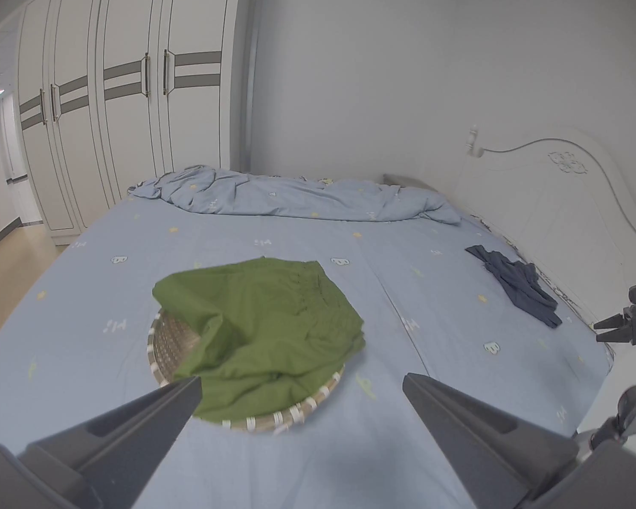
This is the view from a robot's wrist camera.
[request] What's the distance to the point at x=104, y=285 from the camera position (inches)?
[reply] 14.9
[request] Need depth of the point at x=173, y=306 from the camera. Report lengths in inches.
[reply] 10.0
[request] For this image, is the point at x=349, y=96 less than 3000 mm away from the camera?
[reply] Yes.
